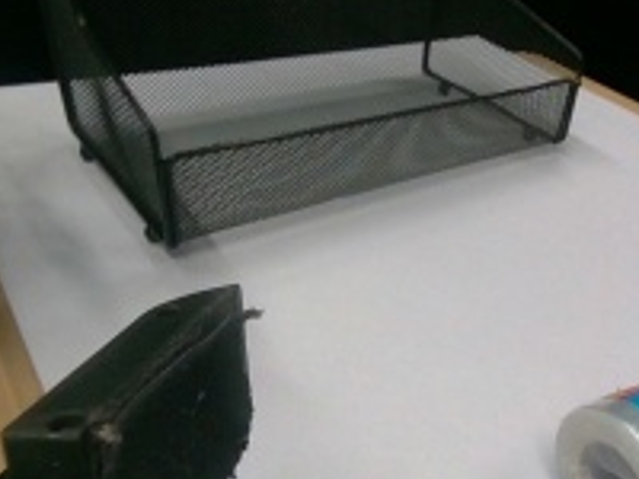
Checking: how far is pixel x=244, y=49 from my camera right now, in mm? 555
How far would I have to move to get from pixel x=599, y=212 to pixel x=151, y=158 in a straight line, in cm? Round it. 28
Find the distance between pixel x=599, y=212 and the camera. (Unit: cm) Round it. 44
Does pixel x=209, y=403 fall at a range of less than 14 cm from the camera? yes
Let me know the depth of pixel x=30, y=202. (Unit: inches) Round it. 17
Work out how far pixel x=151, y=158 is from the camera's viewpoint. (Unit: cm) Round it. 36
